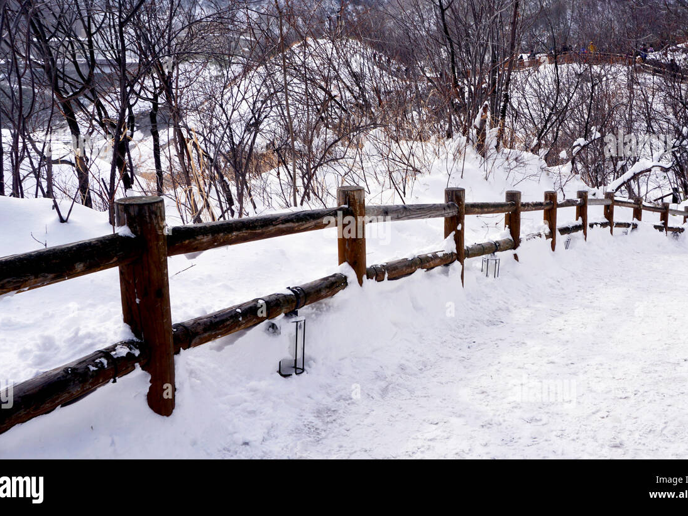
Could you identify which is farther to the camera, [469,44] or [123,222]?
[469,44]

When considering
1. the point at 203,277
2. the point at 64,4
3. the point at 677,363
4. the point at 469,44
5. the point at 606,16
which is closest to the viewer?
the point at 677,363

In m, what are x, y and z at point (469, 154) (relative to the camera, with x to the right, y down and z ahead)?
(2.58, -2.11, 10.63)

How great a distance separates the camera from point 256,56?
698 centimetres

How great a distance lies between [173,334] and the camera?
2675 mm

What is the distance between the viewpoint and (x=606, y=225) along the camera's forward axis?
904 centimetres

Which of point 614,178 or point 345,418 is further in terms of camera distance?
point 614,178

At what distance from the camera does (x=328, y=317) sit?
3699 mm

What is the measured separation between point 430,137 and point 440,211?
5.86m

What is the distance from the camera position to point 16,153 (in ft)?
18.5

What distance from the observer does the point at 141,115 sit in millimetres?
7094

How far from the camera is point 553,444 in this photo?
2.55 m

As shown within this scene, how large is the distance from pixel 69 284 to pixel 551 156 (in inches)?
664

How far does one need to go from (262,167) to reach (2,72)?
14.6 ft

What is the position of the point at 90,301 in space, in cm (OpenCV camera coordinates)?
(-171, 29, 357)

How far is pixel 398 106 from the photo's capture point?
9509mm

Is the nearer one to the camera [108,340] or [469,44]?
[108,340]

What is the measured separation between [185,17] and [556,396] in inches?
246

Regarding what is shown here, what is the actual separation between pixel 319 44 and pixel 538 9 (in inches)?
358

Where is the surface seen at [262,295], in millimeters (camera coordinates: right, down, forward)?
(-588, 270, 3805)

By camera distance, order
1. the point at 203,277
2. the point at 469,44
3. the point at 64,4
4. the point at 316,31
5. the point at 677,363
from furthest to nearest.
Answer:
1. the point at 469,44
2. the point at 316,31
3. the point at 64,4
4. the point at 203,277
5. the point at 677,363

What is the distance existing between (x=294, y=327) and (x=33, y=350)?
141 centimetres

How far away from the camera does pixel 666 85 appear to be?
731 inches
